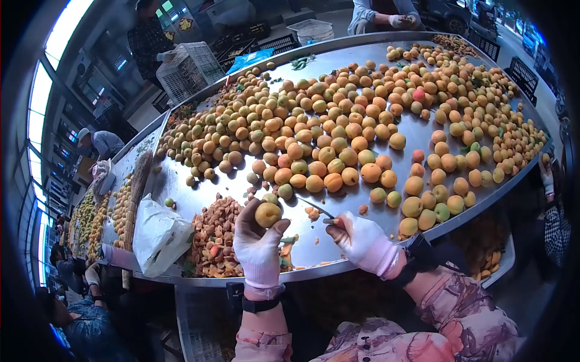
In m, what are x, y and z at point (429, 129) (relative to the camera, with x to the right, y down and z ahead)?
(0.481, -0.174, 0.513)

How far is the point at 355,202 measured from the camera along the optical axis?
0.48 metres

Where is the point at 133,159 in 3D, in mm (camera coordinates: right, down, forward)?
(-1250, -142, 1049)

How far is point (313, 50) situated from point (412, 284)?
45.55 inches

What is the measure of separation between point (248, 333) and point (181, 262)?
1.365 feet

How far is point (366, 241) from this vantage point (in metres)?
0.26

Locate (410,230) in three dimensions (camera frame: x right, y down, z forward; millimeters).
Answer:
(275, 123, 360)

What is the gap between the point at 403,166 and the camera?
47.4 centimetres

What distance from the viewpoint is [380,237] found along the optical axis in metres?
0.28

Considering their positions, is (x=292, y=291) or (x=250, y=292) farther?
(x=292, y=291)

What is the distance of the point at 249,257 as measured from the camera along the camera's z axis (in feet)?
0.89

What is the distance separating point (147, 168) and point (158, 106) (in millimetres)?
2246

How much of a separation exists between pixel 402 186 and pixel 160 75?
162.3 cm

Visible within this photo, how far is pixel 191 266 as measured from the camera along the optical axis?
0.46 m

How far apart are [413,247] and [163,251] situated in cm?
64.9

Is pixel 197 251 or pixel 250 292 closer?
pixel 250 292

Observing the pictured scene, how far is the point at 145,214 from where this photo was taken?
0.47m

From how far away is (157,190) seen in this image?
2.406 feet

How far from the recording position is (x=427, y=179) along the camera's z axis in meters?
0.42

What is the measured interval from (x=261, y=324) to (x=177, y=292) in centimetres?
62.1
